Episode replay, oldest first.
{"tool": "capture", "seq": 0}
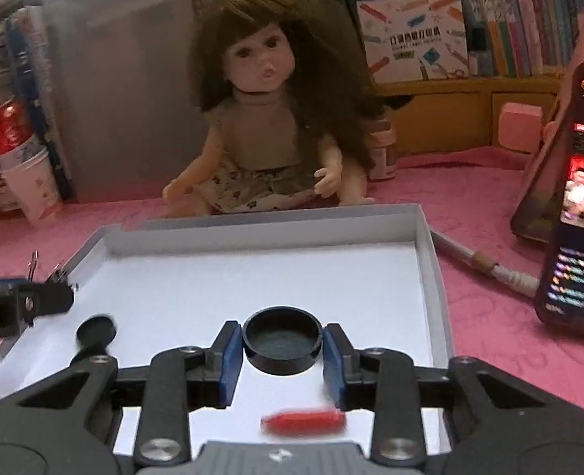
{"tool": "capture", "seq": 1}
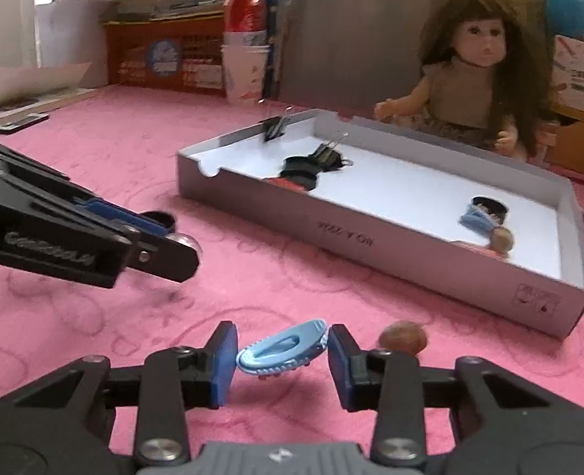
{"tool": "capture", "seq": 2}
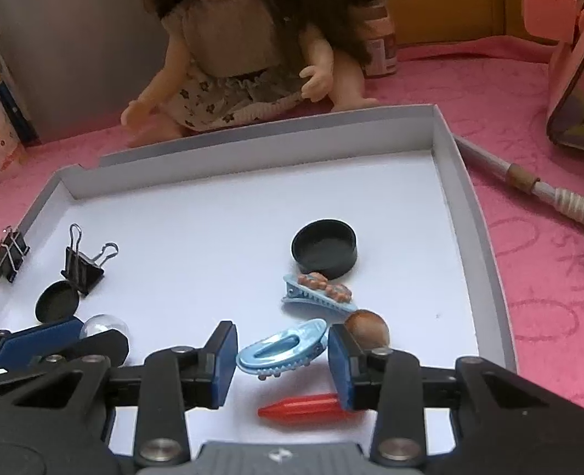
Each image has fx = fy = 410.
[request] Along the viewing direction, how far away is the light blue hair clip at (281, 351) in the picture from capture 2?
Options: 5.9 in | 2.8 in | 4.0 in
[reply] 5.9 in
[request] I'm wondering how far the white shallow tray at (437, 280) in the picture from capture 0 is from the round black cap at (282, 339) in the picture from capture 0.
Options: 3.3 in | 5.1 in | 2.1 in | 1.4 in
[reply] 5.1 in
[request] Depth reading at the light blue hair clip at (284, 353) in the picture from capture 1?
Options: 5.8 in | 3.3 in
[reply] 5.8 in
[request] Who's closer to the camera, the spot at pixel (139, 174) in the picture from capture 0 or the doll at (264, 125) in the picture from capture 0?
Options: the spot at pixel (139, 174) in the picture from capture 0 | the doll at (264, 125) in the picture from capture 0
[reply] the doll at (264, 125) in the picture from capture 0
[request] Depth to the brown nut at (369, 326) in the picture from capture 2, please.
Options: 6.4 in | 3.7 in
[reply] 6.4 in
